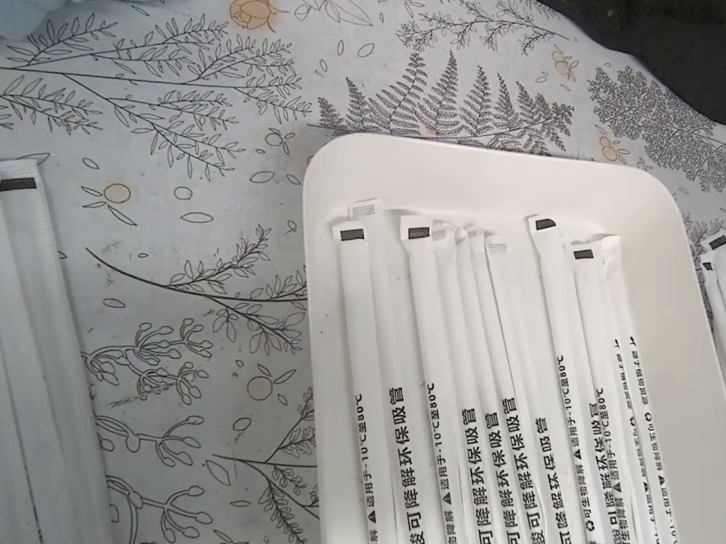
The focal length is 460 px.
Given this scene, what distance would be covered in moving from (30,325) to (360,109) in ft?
0.516

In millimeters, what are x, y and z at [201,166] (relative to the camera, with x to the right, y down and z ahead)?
(-64, -41, 213)

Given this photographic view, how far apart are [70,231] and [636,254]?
0.253 m

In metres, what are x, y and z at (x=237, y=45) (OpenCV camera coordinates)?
(-0.055, -0.097, 0.236)

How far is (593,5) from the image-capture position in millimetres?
289

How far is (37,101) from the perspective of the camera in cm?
20.7

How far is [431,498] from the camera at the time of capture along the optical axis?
17.9 centimetres

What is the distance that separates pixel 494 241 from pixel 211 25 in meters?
0.160

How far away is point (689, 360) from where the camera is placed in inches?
7.79

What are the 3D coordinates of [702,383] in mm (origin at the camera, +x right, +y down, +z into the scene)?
(158, 48, 191)

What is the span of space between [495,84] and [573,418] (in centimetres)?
17.9

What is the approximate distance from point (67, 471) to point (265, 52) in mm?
180

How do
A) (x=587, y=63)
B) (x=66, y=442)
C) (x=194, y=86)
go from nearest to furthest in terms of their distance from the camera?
(x=66, y=442), (x=194, y=86), (x=587, y=63)

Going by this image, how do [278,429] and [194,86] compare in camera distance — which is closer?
[278,429]

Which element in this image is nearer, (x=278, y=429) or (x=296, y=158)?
(x=278, y=429)

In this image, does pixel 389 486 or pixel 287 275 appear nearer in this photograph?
pixel 389 486

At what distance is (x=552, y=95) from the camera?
0.276 m

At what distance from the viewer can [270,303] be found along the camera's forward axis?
20.1 cm

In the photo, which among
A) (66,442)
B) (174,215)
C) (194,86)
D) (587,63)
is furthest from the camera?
(587,63)

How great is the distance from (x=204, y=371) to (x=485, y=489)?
0.119 m

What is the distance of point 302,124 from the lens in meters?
0.231

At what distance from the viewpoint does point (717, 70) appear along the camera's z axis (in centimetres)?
29.9

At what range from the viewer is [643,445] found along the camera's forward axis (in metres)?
0.206
